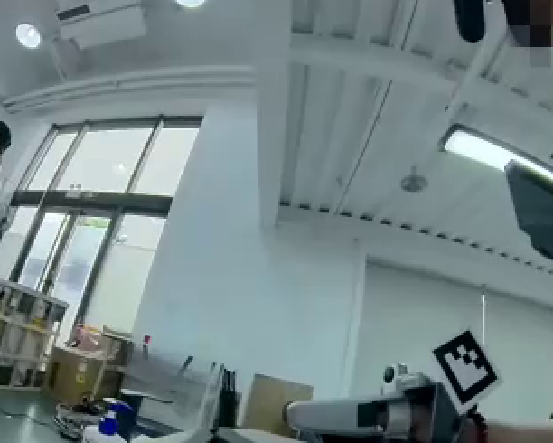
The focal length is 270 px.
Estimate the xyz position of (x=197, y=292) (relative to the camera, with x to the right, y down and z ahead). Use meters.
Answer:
(-0.841, 0.749, 2.799)

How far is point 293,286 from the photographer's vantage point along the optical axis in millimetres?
2922

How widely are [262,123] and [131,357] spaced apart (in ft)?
7.994

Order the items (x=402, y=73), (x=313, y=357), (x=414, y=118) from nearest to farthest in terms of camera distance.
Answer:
(x=402, y=73) < (x=414, y=118) < (x=313, y=357)

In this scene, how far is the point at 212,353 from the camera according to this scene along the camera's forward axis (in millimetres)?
2478

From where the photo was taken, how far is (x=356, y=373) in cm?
261.5

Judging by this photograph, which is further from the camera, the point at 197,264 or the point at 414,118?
the point at 197,264

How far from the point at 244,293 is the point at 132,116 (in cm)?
392.6

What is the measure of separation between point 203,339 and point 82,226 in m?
2.641

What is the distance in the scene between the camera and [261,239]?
317.0 cm

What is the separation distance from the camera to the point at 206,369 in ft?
7.093

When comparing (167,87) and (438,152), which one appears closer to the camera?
(438,152)

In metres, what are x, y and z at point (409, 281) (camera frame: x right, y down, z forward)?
(1.618, 0.645, 3.224)

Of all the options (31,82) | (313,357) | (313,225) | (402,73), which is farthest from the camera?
(31,82)

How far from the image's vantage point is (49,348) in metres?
1.717

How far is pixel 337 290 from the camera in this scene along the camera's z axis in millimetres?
2940

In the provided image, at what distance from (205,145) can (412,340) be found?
143.97 inches

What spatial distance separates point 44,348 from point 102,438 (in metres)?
2.383

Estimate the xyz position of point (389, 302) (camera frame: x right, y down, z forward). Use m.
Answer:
(1.328, 0.873, 3.059)

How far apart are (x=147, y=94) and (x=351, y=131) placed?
381.1 cm

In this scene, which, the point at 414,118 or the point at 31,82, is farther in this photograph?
the point at 31,82

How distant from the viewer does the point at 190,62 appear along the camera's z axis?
14.672 feet

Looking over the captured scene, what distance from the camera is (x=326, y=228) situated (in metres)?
3.217
